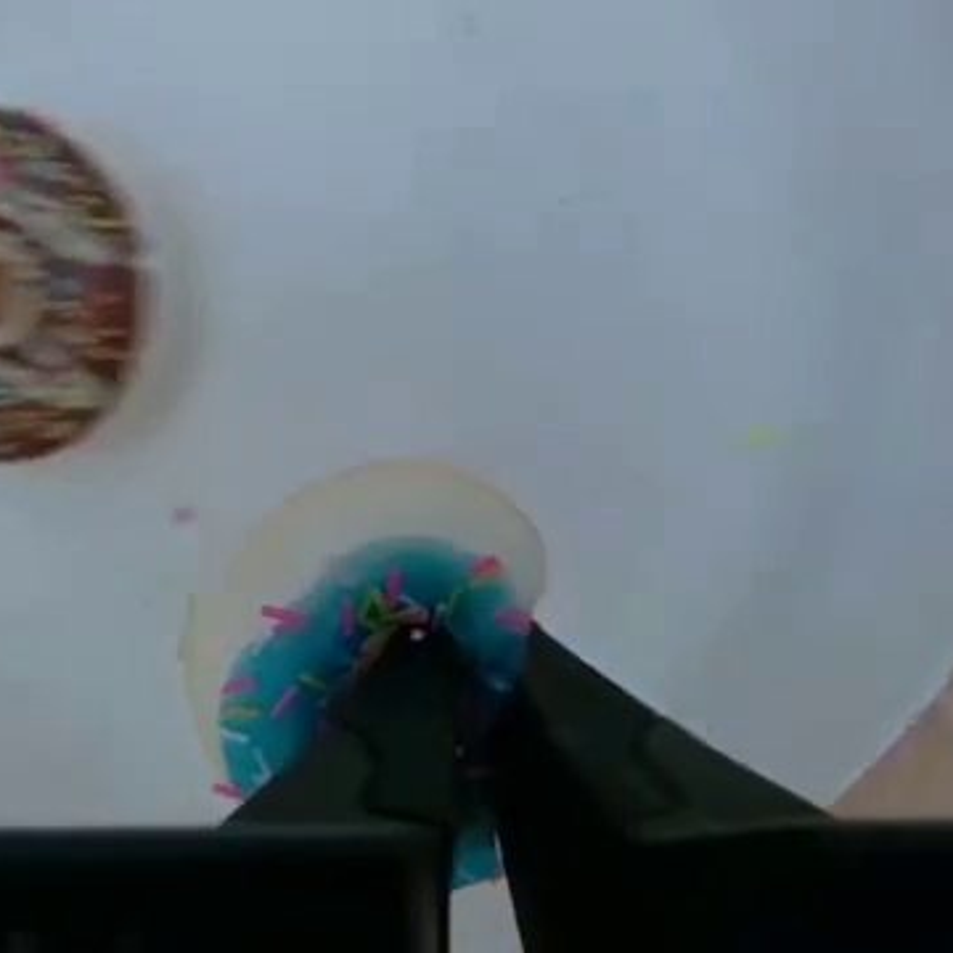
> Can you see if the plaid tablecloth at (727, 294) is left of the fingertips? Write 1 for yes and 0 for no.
I can't spot any plaid tablecloth.
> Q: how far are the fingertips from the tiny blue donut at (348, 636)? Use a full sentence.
The distance from the fingertips to the tiny blue donut at (348, 636) is 0.016 meters.
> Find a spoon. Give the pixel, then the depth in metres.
This image doesn't seem to have a spoon in it.
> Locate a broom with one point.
No broom in view, so I can't say.
